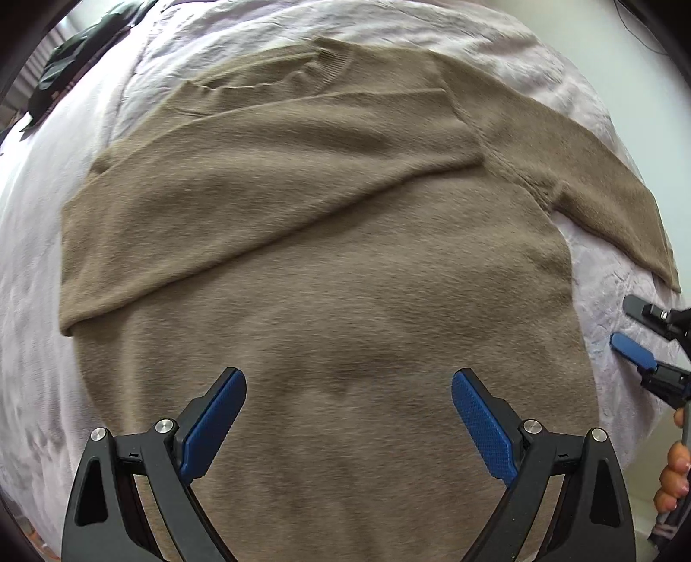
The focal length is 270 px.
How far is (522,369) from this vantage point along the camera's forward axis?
154 mm

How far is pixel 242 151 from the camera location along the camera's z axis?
0.532ft

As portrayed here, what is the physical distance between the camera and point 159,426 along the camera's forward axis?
0.206 feet

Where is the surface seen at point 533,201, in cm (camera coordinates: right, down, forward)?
(16.3, -7.8, 17.9)

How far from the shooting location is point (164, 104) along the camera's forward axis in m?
0.165

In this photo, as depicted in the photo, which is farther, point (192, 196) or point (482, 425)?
point (192, 196)

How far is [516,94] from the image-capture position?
0.665ft

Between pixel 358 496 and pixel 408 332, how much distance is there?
0.110 metres

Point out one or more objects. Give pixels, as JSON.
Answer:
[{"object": "pale lilac bedspread", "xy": [30, 268]}]

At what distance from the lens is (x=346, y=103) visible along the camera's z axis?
0.559 feet

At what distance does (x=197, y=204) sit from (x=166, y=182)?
0.124 feet

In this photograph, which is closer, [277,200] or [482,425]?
[482,425]

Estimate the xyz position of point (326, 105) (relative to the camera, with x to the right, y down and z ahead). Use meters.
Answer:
(-0.014, -0.143, 0.168)

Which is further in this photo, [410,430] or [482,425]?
[410,430]

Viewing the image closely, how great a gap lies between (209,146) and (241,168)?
0.121 feet

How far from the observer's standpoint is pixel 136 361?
0.136 meters

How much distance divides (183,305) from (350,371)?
11.4cm

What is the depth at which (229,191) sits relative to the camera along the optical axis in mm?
159
